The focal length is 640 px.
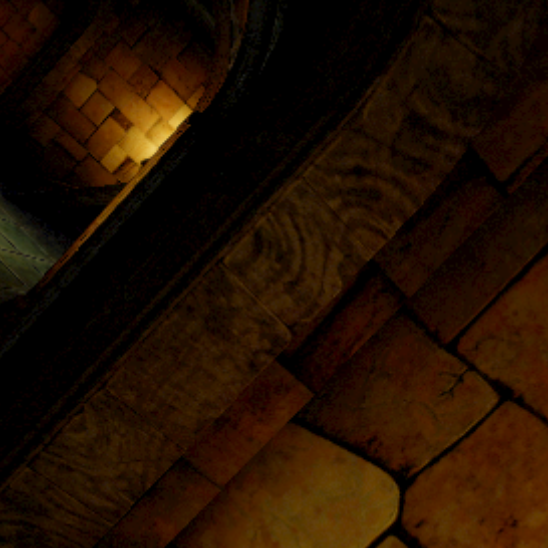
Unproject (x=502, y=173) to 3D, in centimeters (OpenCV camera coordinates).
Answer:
(77, -33, 218)

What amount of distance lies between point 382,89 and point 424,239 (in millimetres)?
496

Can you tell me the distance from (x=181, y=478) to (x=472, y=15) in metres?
1.74

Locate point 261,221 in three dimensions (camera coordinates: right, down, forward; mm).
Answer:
(-28, -143, 2019)

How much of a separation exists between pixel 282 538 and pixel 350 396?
0.56m

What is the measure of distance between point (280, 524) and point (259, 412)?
0.41 metres

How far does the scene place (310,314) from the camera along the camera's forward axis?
6.88 feet

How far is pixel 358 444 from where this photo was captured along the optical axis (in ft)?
7.11

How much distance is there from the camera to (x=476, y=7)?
199cm

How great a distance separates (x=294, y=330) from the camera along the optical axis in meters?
2.10

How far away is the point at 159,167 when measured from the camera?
18.5ft

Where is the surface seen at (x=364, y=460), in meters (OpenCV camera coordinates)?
(0.32, 0.66, 2.15)

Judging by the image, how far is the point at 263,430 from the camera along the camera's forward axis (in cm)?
223

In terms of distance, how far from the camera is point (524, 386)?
6.77ft

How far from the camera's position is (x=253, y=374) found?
6.92 feet

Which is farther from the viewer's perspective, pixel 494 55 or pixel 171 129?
pixel 171 129

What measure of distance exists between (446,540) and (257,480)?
69cm

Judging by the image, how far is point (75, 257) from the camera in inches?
224

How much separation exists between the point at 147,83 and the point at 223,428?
16.1 metres
